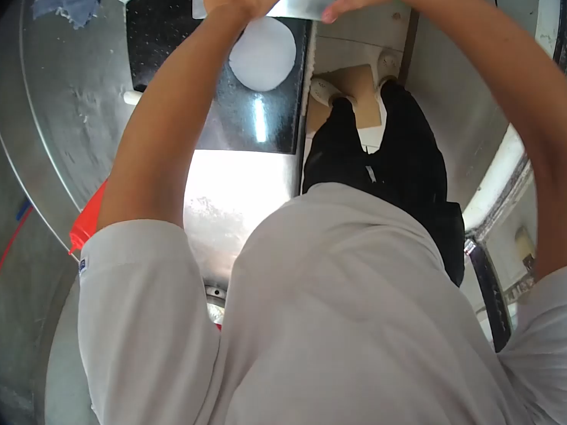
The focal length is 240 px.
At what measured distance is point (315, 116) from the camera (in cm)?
133.7

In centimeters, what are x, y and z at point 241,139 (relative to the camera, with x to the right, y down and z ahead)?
(-7.5, -12.7, 39.4)

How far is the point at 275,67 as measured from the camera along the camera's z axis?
304 millimetres

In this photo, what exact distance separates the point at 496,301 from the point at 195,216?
83.6 cm

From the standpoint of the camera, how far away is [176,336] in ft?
0.38

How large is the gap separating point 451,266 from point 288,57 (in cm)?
42.8

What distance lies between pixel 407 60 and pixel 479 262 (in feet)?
3.16

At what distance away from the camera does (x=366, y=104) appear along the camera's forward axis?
1134mm

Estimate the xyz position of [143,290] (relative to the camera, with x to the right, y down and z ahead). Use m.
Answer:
(-0.082, 0.044, 0.113)

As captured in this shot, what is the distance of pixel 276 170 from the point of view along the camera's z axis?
65.4cm

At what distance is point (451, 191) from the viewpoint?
0.55 m

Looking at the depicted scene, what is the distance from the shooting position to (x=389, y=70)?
0.92m

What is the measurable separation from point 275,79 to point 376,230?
0.27m

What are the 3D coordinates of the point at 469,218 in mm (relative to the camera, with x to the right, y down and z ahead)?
(498, 15, 487)

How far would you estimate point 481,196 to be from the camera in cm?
44.4

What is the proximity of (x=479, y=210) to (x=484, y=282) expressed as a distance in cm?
20.6

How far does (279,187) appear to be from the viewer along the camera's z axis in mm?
623
